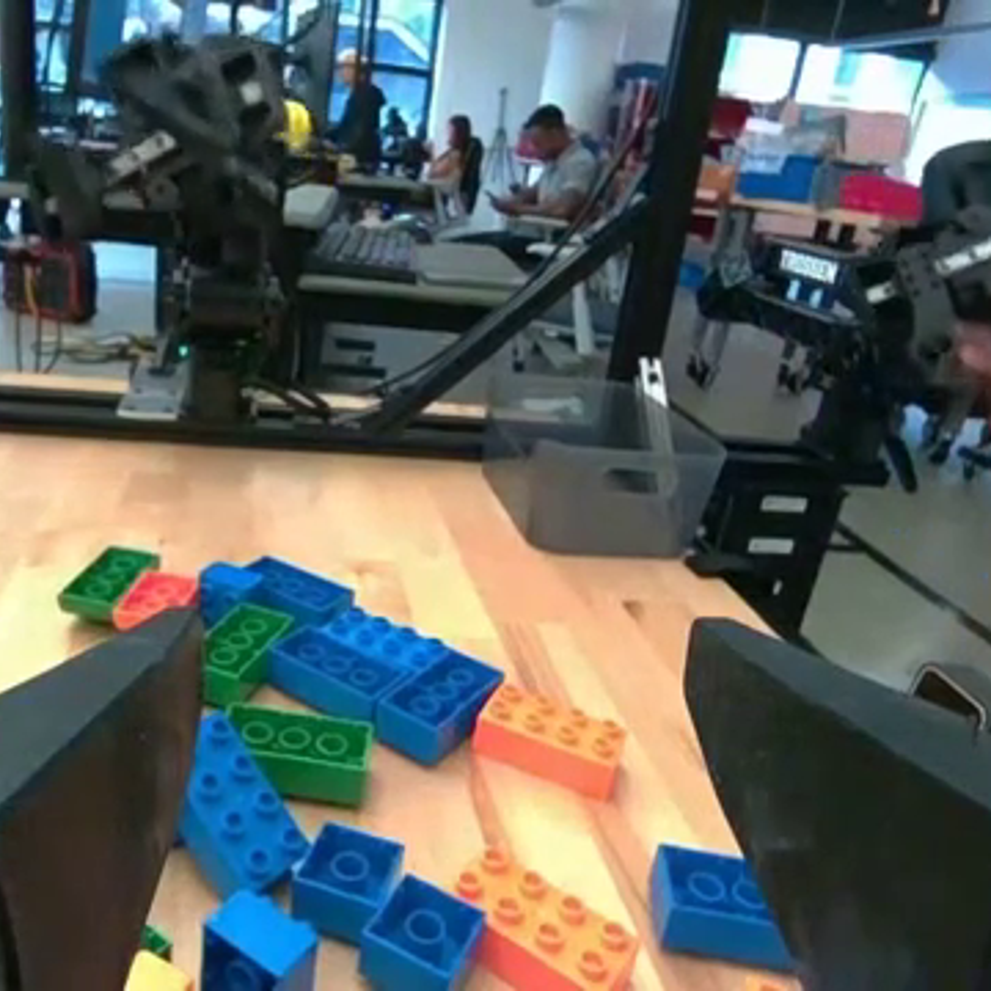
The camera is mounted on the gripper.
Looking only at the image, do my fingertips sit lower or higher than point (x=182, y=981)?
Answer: In the image, the fingertips appear higher than point (x=182, y=981).
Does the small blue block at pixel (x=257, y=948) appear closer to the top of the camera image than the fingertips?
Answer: No.
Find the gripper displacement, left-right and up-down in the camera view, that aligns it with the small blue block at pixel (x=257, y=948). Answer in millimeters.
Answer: Needs 48mm left and 165mm down to point at the small blue block at pixel (x=257, y=948).
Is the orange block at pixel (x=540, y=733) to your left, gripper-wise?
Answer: no
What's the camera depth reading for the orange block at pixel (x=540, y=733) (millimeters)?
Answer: About 409mm.
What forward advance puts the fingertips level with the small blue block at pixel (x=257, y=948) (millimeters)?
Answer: 113mm.
